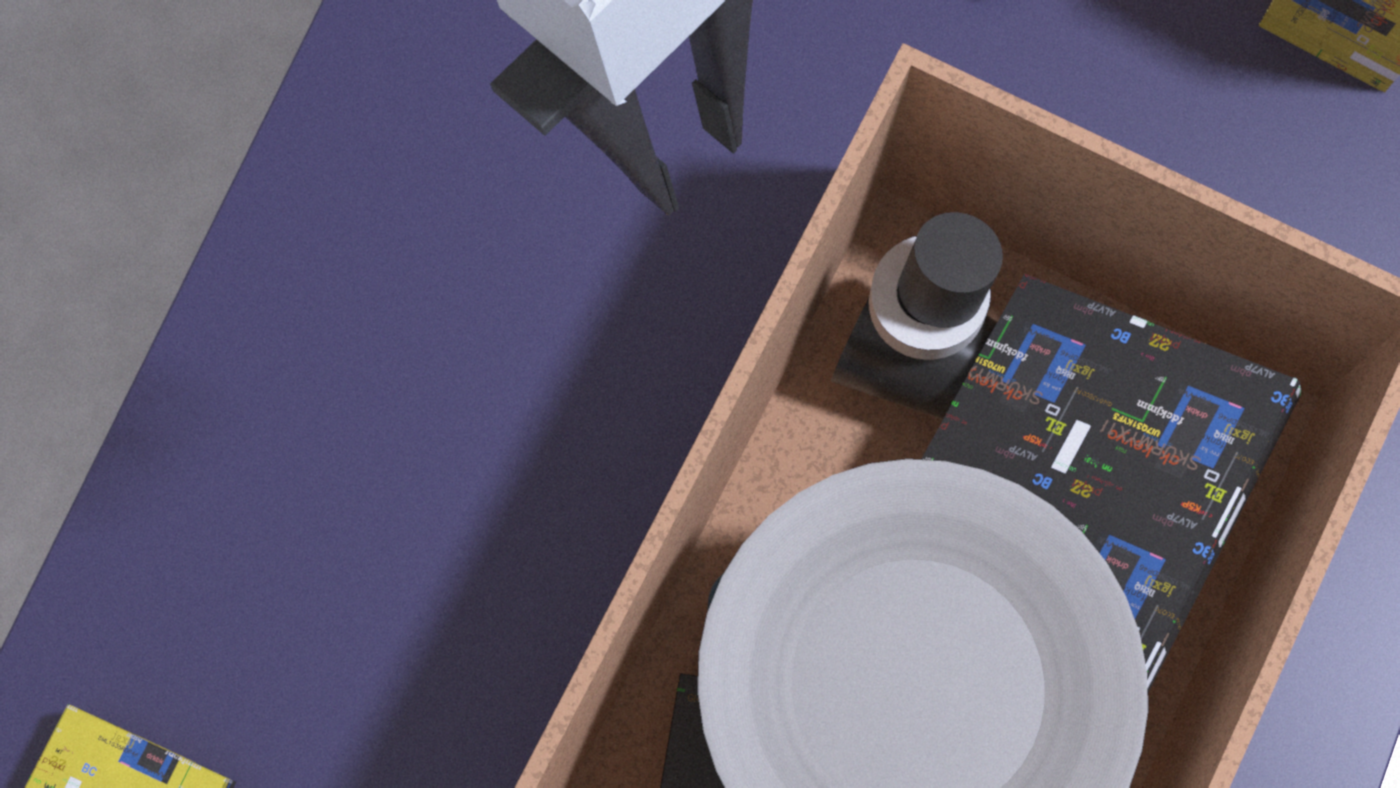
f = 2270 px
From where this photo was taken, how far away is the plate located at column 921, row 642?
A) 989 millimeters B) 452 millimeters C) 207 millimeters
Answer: A
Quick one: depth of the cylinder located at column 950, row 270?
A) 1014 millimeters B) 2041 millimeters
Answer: A
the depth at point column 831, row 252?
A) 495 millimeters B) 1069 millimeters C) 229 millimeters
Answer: B
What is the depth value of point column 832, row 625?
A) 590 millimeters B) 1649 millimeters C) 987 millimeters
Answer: C
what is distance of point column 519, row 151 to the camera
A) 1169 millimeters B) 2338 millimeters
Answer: A
